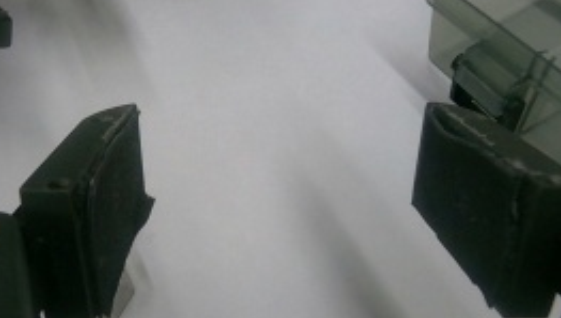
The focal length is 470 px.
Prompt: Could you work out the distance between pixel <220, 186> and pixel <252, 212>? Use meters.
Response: Roughly 0.018 m in a straight line.

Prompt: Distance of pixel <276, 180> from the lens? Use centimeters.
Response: Around 17.9 cm.

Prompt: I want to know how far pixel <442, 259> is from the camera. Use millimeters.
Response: The camera is 154 mm from pixel <442, 259>.

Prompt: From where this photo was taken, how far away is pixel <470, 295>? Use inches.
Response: Somewhere near 5.8 in.

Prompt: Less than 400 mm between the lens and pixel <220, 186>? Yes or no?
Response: Yes.

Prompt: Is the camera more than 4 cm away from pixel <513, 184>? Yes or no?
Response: Yes.

